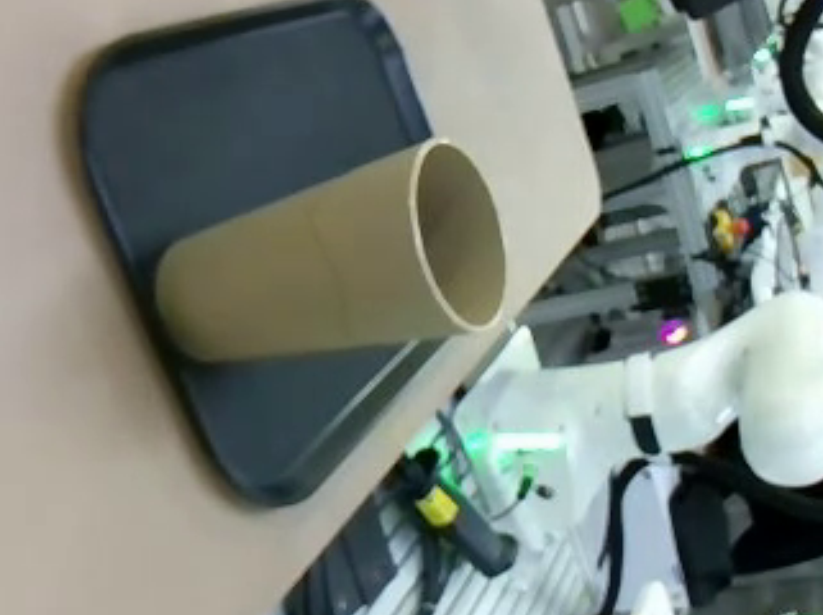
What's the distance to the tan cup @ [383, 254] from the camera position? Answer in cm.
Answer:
35.8cm
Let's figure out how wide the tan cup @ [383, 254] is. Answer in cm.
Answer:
7.0cm
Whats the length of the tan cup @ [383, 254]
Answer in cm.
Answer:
16.4cm
